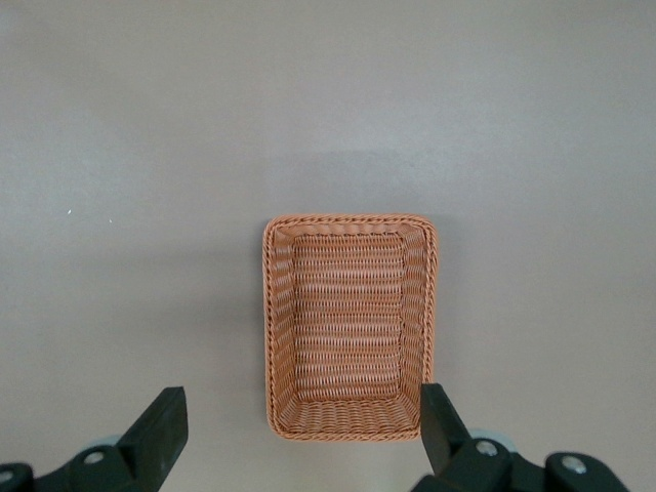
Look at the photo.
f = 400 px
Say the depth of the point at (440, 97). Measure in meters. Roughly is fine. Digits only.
0.57
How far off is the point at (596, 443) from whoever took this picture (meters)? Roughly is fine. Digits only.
0.63
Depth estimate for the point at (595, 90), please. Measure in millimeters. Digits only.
563
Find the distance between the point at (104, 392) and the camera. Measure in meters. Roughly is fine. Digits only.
0.63
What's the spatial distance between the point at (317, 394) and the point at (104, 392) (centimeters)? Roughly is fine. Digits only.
34
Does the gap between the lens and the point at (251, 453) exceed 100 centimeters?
Nope.
